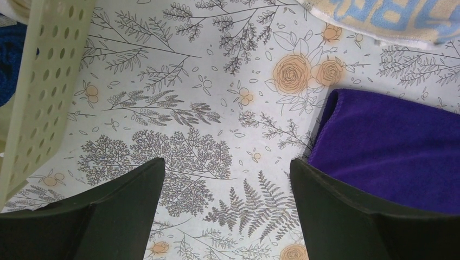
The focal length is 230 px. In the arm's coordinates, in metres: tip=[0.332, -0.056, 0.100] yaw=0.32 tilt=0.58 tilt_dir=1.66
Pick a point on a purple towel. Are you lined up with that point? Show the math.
Purple towel: at (396, 146)
Spot straight below the gripper: (214, 123)
Error right in the image ≈ 0.213 m
Error up in the image ≈ -0.034 m
Image right, in the arm's axes = (cos(yaw), sin(yaw)) = (cos(0.32), sin(0.32)) = (0.949, 0.315)
Image up, in the arm's axes = (-sin(yaw), cos(yaw)) = (-0.315, 0.949)
Move = error right × image right + error up × image up = 0.213 × (0.949, 0.315) + (-0.034) × (-0.315, 0.949) = (0.213, 0.035) m
Goal = tip + move = (0.332, -0.056) + (0.213, 0.035) = (0.545, -0.021) m
Length of the move = √(0.213² + 0.035²) = 0.216 m
Lined up (within 0.02 m)? 0.216 ≥ 0.02, so no
